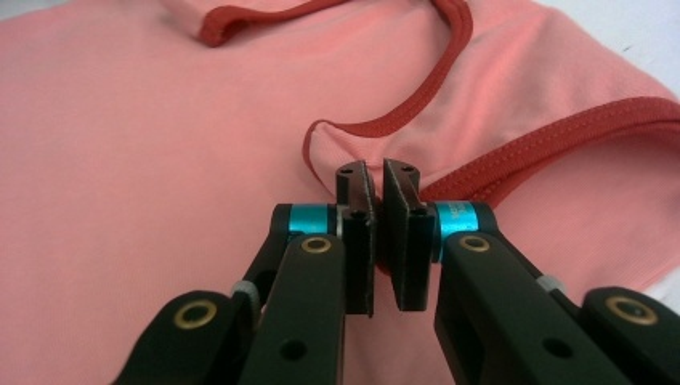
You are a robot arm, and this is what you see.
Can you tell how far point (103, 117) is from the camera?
roughly 17.1 centimeters

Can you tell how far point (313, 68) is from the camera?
roughly 17.3 centimeters

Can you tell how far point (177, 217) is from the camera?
roughly 13.6 centimeters

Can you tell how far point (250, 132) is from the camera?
roughly 15.5 centimeters

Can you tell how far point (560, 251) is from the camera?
roughly 11.7 centimeters

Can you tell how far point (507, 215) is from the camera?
roughly 12.3 centimeters

